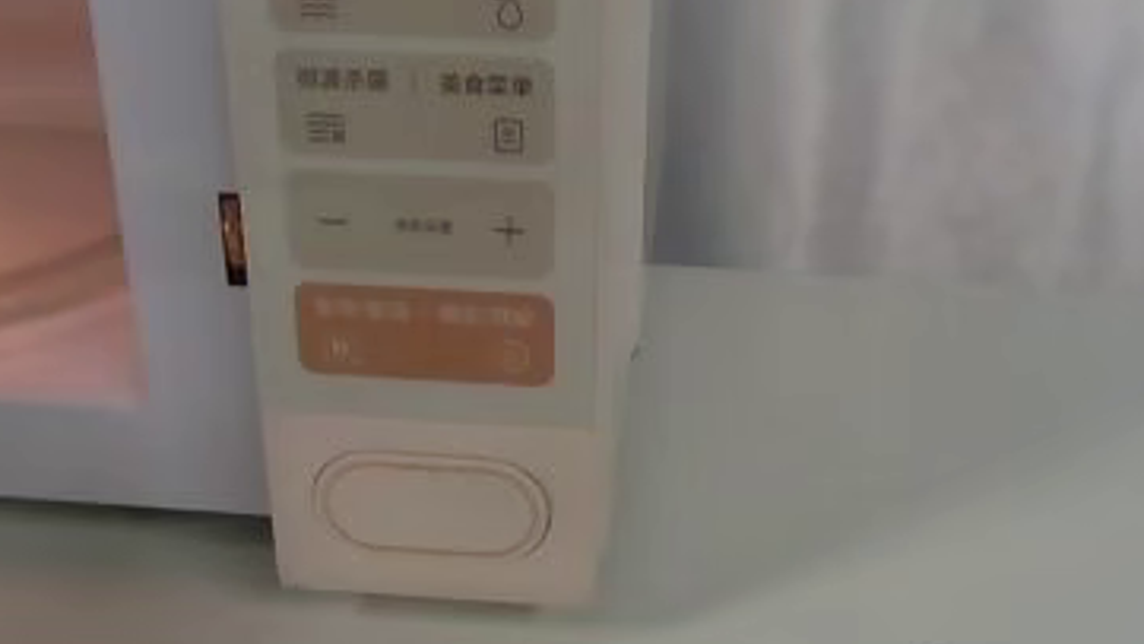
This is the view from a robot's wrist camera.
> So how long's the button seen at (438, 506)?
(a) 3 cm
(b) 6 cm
b
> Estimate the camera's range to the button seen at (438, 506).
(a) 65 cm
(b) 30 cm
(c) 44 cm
b
